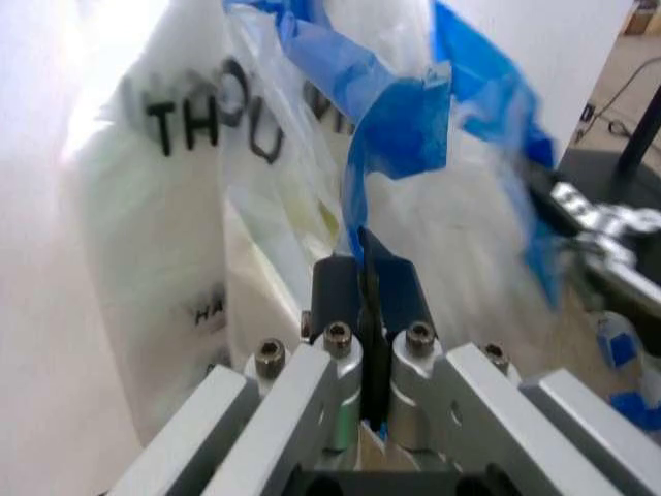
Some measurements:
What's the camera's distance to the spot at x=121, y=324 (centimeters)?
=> approximately 26.3 cm
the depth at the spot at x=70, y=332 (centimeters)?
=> approximately 31.6 cm
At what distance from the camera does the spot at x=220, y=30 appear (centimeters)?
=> approximately 22.5 cm
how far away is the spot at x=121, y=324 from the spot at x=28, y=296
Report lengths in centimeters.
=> approximately 9.8 cm
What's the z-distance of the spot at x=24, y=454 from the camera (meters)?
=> approximately 0.358 m
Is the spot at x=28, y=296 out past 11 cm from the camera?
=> yep
